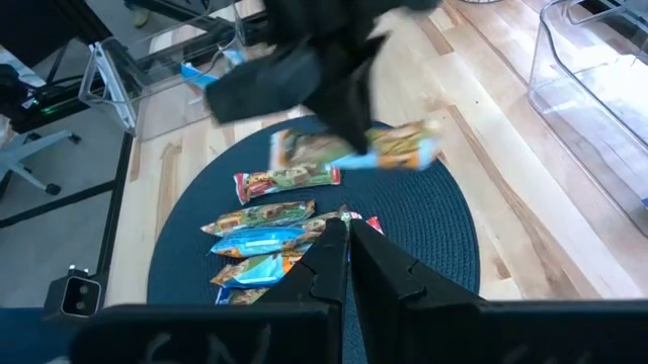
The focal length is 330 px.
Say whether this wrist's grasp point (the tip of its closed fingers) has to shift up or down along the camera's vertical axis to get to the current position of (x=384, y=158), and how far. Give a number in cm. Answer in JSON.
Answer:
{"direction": "up", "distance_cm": 3.4}

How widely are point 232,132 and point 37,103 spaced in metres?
0.468

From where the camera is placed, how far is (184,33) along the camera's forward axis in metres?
0.659

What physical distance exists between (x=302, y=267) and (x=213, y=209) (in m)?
0.384

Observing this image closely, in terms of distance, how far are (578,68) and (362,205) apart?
0.322 meters

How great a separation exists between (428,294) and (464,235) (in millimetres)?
299

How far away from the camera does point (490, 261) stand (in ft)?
1.034

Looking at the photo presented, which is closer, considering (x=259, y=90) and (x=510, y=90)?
(x=259, y=90)

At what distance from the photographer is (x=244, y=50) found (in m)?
0.599

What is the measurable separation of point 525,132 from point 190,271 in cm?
42.3

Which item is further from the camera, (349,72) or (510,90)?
(510,90)

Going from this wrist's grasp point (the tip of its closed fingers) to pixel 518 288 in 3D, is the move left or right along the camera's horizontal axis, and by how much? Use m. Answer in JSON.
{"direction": "right", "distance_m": 0.168}

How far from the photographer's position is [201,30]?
634 millimetres

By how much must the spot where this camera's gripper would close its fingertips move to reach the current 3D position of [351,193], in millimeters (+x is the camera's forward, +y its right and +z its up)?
(281, 24, 2)

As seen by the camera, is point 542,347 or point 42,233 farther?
point 42,233

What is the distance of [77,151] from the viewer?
2016 millimetres

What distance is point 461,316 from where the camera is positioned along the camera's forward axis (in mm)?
41

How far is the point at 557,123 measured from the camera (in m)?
0.374

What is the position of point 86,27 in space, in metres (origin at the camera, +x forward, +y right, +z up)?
(0.539, -0.389, 0.250)

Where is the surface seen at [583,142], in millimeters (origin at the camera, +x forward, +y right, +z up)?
(354, 284, 41)

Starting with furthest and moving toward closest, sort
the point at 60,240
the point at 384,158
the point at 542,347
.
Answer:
1. the point at 60,240
2. the point at 384,158
3. the point at 542,347

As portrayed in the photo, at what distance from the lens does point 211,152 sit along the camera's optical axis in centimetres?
49.6

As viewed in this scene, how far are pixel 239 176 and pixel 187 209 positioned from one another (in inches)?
3.63

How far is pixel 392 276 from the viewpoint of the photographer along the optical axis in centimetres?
6.8

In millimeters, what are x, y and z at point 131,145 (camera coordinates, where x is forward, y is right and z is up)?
(556, -324, 58)

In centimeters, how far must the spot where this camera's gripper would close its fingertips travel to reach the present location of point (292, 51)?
9.8

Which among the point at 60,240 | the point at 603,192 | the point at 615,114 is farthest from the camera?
the point at 60,240
